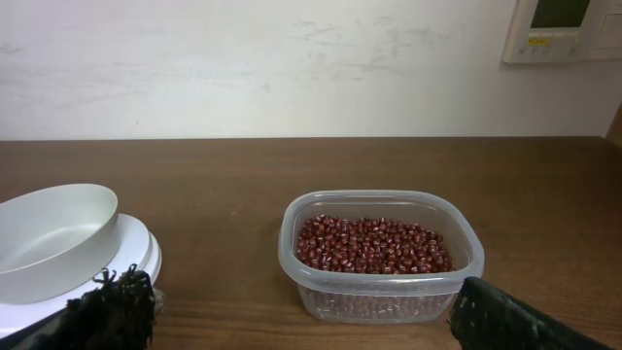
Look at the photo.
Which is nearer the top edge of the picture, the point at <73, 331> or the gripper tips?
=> The gripper tips
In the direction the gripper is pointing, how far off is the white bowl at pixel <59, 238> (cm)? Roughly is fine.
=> Roughly 18 centimetres
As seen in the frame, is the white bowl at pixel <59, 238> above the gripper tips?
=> Yes
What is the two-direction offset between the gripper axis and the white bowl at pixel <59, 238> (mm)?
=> Left by 251 millimetres, down by 117 millimetres
